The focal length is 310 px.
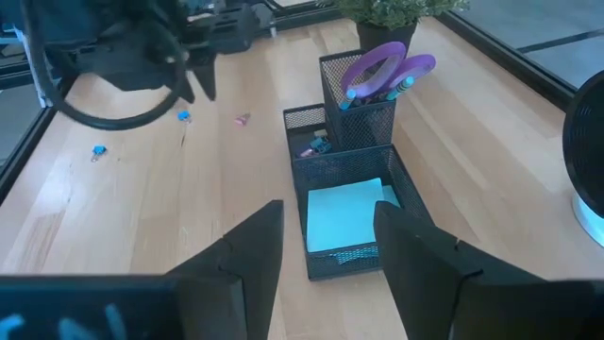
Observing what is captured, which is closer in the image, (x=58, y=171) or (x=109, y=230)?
(x=109, y=230)

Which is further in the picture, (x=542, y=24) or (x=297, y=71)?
(x=542, y=24)

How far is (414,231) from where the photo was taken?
0.079 metres

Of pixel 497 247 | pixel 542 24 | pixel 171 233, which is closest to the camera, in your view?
pixel 497 247

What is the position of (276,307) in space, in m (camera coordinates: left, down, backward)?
(0.021, 0.115, -0.255)

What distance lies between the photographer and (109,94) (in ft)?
1.782

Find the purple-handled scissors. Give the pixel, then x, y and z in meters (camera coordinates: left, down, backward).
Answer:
(386, 69), at (-0.062, -0.073, -0.221)

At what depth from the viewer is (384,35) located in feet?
1.318

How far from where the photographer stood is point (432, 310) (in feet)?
0.229

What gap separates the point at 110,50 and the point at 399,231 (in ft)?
0.853

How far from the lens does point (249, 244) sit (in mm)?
72

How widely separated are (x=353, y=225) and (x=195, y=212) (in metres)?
0.172

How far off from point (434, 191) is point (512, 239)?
7.9 centimetres

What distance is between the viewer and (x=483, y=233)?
276mm

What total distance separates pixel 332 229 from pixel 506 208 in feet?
0.552

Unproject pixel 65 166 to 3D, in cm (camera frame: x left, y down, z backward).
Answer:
(32.6, -0.4, -41.9)

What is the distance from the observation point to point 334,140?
334mm

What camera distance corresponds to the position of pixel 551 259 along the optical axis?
0.253 m
